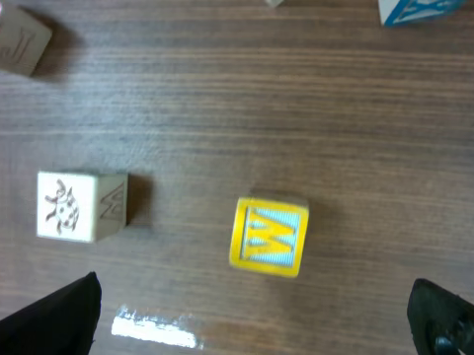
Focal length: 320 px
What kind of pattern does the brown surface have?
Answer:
It has a streaky wood-grain pattern with light flecks.
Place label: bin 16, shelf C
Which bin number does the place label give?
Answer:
The label gives bin 16.
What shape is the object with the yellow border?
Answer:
A cube
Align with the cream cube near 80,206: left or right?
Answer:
left
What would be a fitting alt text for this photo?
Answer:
Small toy letter blocks scattered on a dark wooden surface, with black gripper tips at the lower corners.
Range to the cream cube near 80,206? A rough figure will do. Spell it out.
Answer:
one hundred forty-four millimetres
